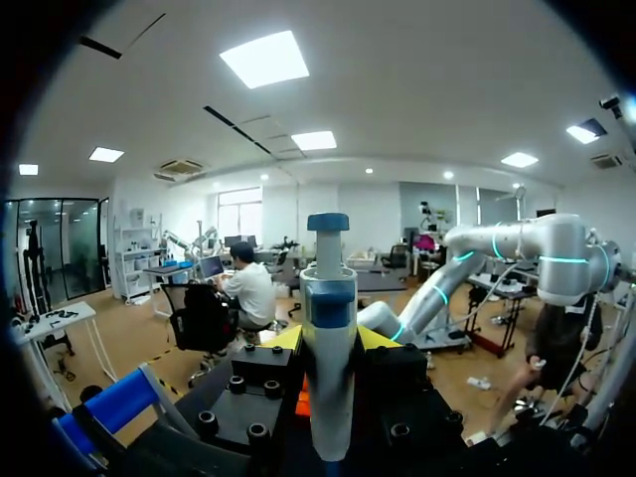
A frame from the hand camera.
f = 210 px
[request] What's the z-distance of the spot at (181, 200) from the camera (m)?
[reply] Approximately 4.56 m
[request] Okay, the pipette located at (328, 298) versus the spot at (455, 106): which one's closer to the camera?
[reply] The pipette located at (328, 298)
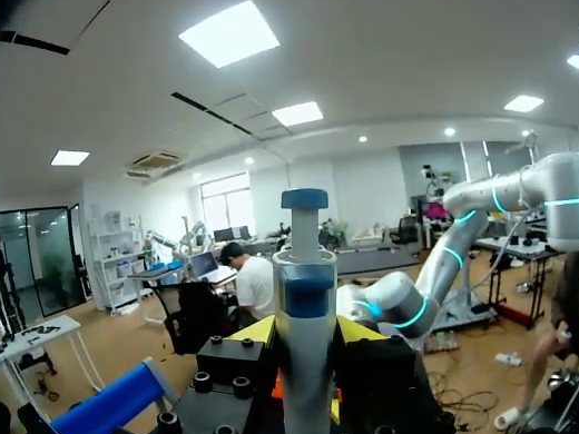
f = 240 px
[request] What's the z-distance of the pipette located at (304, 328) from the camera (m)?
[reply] Approximately 0.07 m
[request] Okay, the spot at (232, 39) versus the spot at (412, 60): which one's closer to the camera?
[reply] The spot at (232, 39)
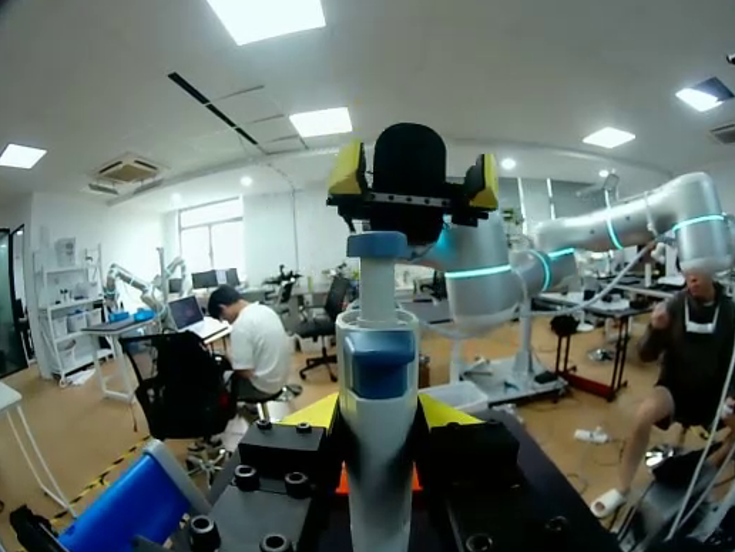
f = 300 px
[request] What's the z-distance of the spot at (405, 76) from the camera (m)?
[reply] Approximately 2.11 m
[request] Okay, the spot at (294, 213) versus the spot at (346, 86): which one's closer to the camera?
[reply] The spot at (346, 86)
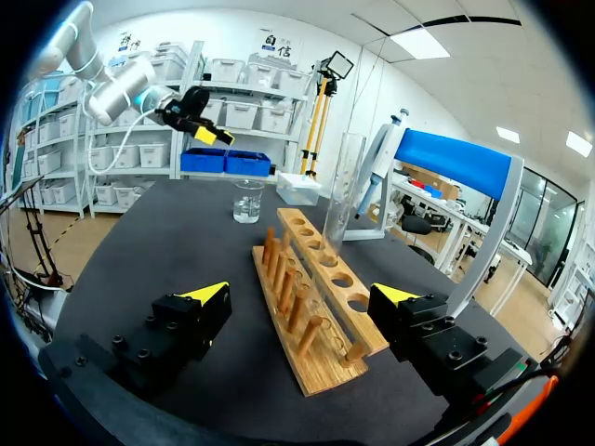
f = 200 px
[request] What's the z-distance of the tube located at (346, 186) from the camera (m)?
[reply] Approximately 0.16 m
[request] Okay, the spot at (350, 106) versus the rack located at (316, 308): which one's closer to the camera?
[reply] The rack located at (316, 308)
